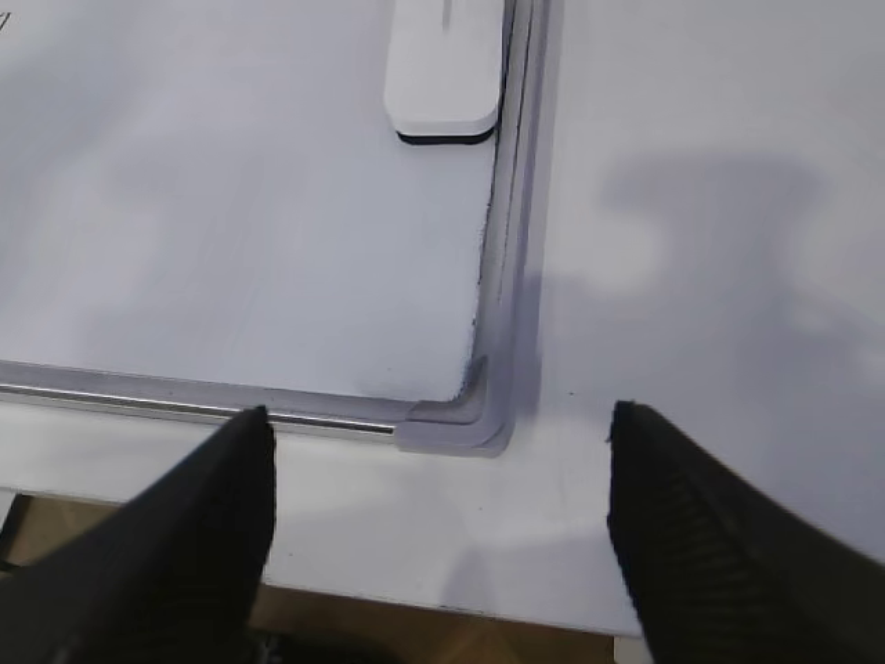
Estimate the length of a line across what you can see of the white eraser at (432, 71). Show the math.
Real size ≈ 6.2 cm
Opposite edges: (386, 71), (501, 71)
Size in the image = 501 − 386 = 115 px
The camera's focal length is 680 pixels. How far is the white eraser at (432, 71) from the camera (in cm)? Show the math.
Depth = focal length × real size ÷ size in the image = 680 × 6.2 ÷ 115 = 36.7 cm
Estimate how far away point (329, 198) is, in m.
0.38
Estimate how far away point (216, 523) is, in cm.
9.4
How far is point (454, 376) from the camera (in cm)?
31.5
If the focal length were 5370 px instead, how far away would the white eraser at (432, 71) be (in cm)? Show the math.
Depth = focal length × real size ÷ size in the image = 5370 × 6.2 ÷ 115 = 289.5 cm
